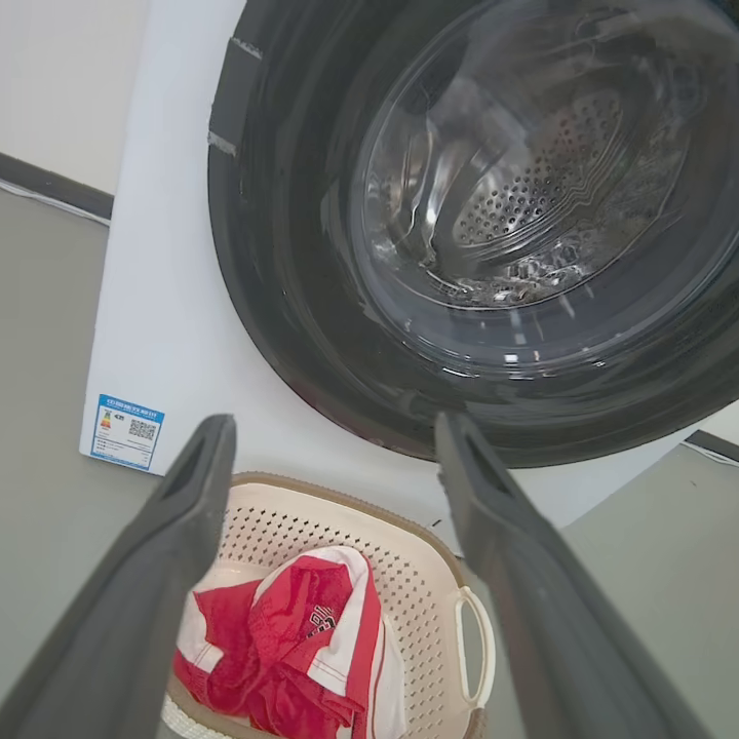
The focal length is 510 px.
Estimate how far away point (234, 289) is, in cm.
40.4
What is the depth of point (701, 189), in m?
0.38
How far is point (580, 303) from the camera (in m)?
0.46
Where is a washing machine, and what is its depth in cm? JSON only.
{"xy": [521, 214], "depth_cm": 41.2}
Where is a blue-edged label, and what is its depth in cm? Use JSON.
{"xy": [128, 424], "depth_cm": 55.8}
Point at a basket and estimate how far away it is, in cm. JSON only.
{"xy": [288, 516], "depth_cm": 56.4}
